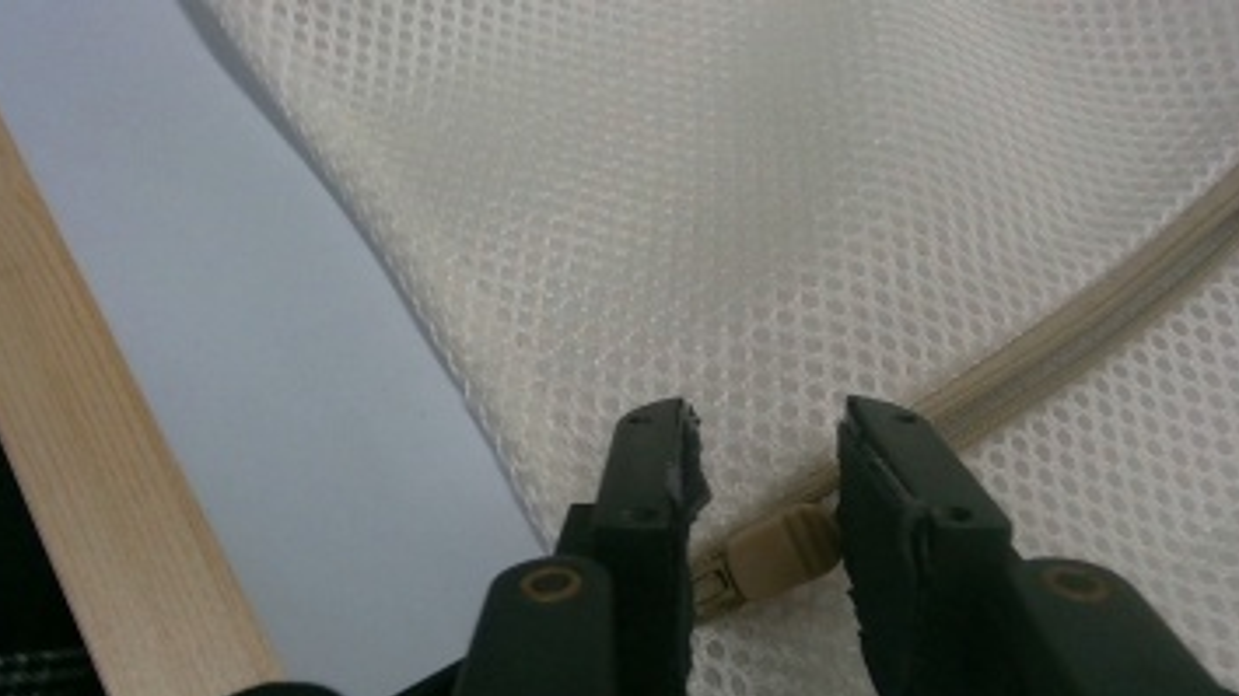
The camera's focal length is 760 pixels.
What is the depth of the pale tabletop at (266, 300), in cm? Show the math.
Real span ≈ 4.8 cm
Opposite edges: (133, 370), (366, 249)
Span in pixels = sqrt((366 - 133)^2 + (370 - 249)^2) = 263 px
Distance = focal length * real span / span in pixels = 760 * 4.8 / 263 = 13.9 cm
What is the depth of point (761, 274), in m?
0.14
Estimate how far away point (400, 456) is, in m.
0.13
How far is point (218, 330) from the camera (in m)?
0.14
